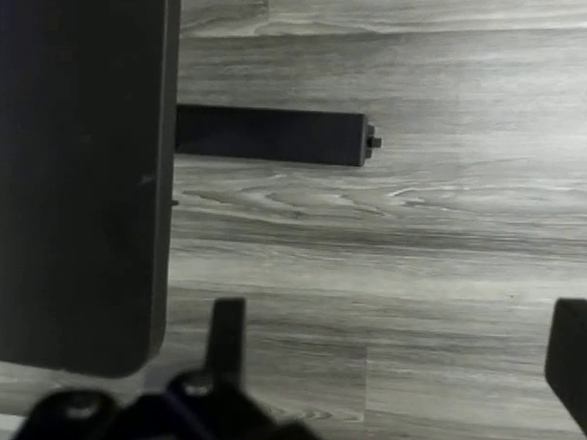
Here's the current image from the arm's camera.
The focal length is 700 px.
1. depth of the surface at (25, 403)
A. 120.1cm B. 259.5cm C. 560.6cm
A
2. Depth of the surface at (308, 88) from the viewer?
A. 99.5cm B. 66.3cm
A
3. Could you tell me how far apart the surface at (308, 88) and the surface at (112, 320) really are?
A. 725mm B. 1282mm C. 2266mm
A
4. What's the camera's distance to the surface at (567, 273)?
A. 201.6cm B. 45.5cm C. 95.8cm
C
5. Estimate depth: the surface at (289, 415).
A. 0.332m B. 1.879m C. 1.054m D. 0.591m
C
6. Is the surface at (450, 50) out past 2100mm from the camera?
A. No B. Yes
A
